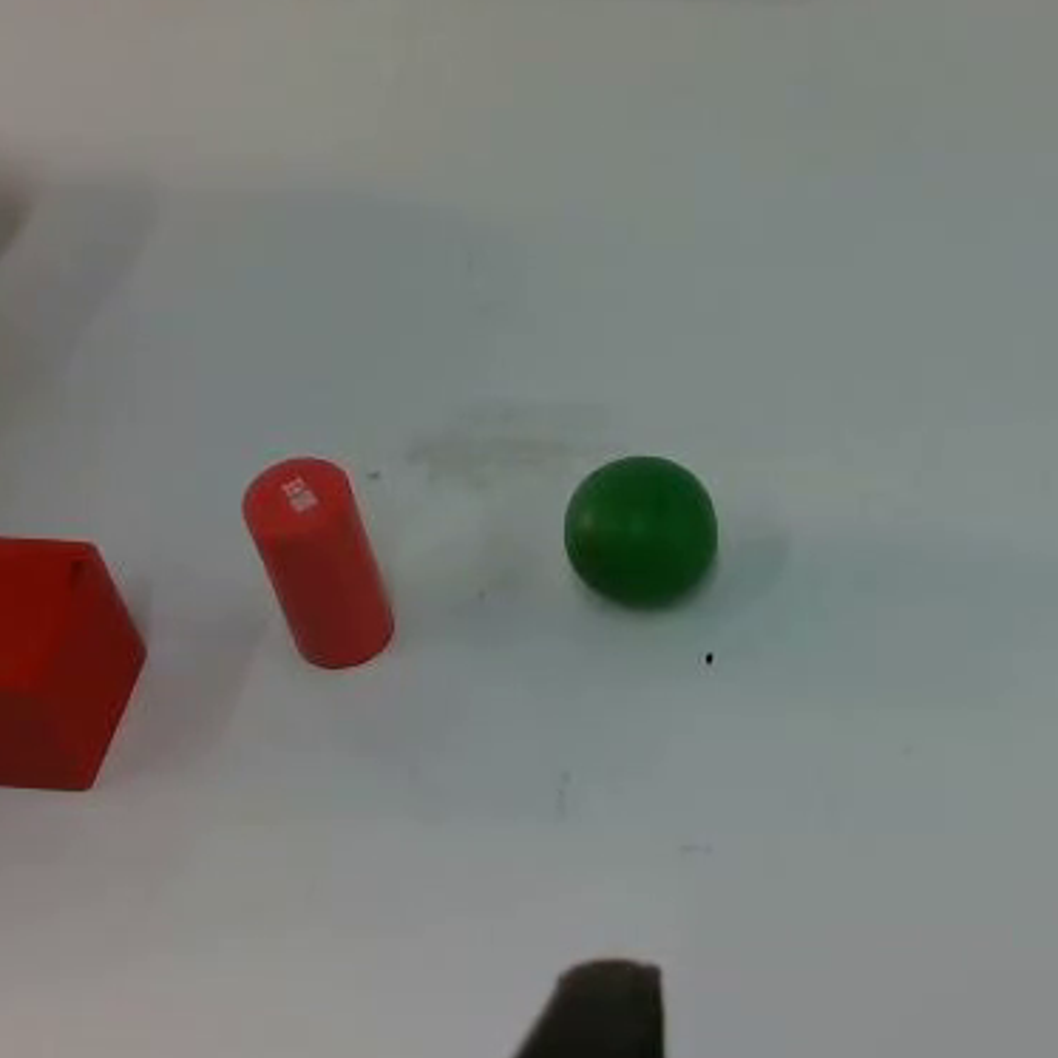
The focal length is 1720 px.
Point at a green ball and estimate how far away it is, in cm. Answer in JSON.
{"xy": [636, 517], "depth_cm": 48.9}
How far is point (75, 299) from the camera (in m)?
0.614
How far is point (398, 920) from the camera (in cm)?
44.7
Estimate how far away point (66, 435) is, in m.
0.570
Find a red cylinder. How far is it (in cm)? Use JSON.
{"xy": [302, 517], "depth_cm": 45.9}
